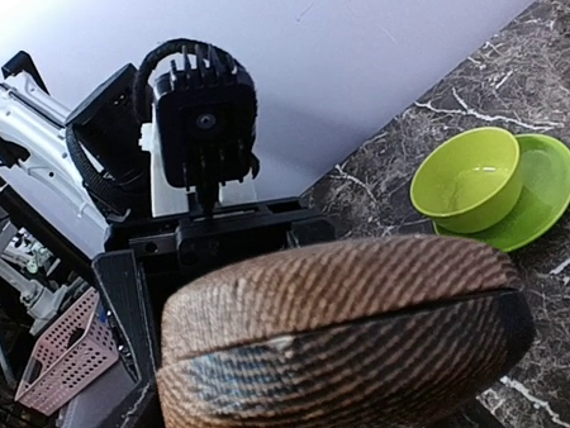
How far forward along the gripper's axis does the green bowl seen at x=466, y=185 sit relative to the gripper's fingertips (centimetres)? 31.1 centimetres
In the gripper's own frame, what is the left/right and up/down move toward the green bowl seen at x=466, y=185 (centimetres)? 17.0 centimetres to the right and 9.3 centimetres down
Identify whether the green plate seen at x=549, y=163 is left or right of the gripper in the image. Right
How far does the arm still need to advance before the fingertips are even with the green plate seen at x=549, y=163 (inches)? 10.7 inches
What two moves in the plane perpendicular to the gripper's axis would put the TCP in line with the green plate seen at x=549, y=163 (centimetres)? 23.6 centimetres to the right and 5.2 centimetres down
